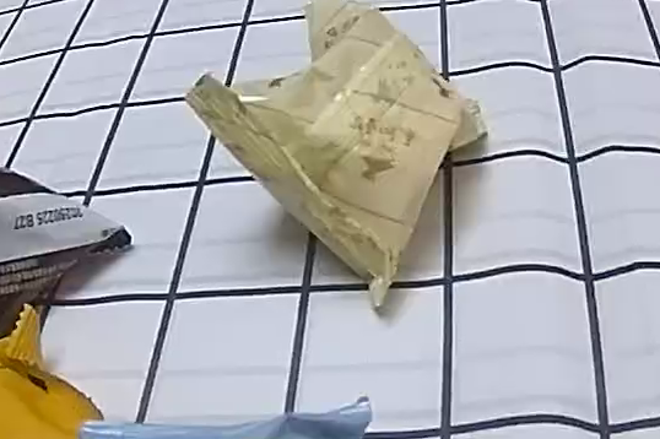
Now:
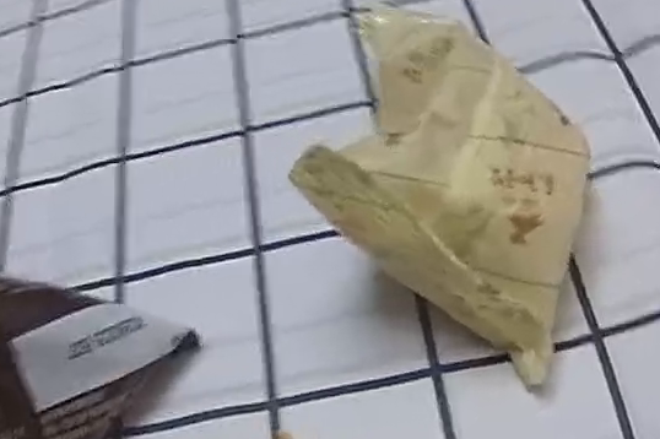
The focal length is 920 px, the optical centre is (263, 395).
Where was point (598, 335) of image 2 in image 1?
[449, 279]
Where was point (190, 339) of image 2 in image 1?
[122, 237]
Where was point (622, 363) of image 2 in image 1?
[461, 303]
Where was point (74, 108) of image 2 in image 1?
[101, 62]
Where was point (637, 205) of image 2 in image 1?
[520, 183]
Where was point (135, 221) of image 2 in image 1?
[117, 151]
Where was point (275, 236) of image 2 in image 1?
[218, 174]
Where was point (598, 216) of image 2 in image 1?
[479, 186]
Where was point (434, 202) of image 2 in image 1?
[297, 134]
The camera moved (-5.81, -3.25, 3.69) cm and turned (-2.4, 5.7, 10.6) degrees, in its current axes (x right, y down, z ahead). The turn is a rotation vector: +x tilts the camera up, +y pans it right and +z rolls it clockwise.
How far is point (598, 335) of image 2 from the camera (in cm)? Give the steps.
In image 1: (449, 279)
Lens distortion: too large to triangulate
Depth ≈ 19.9 cm
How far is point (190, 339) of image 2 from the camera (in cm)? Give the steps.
In image 1: (122, 237)
Lens distortion: small
Corrected for the turn = (122, 237) rotated by (2.4, -5.7, -10.6) degrees = (-6, 231)
Shift in x = -6 - 190 = -196 px
Pixels from centre = -6 - 263 = -269 px
Depth = (focal length * move right - pixels from centre * move ahead) / shift = (920 * (-5.81) - (-269) * 3.69) / (-196) = (-5345.2 - (-992.61)) / (-196) = -4352.59 / (-196) = 22.2 cm
